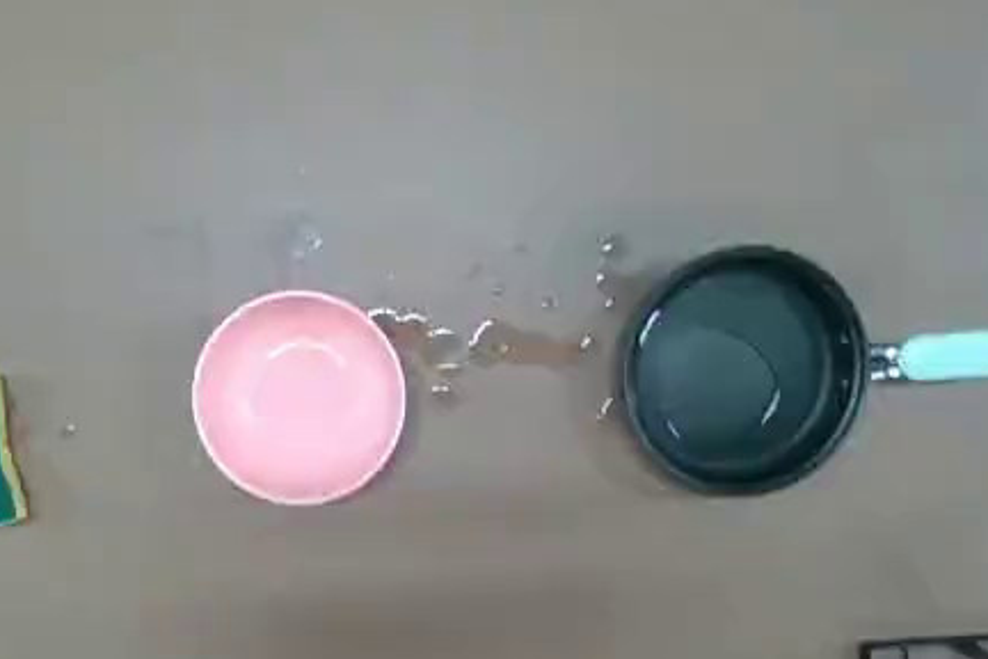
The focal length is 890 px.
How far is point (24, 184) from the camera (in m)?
0.588
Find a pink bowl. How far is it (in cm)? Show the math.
Location: (300, 378)
Opposite edges: (298, 291), (298, 504)
Apparent size = 504 - 291 = 213 px
True size ≈ 13.6 cm
Depth = focal length * true size / apparent size = 890 * 13.6 / 213 = 56.8 cm
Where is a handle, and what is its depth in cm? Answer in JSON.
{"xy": [957, 355], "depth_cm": 55.8}
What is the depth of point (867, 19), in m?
0.567
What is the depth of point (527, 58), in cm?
57.3
